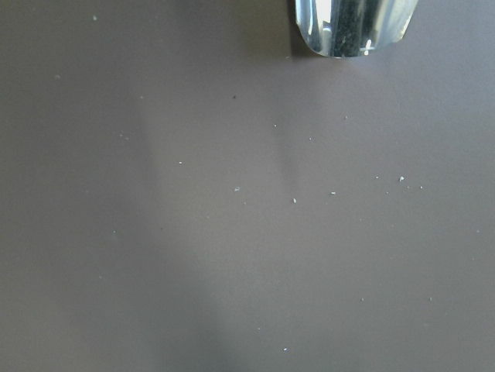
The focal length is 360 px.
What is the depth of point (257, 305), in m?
0.277
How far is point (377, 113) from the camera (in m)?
0.254
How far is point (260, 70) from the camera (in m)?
0.238
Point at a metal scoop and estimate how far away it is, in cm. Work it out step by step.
Location: (343, 29)
Edge pixels: (299, 28), (407, 28)
Span in the image = 407 − 299 = 108 px
True span ≈ 6.7 cm
Distance = focal length × true span / span in the image = 360 × 6.7 / 108 = 22.3 cm
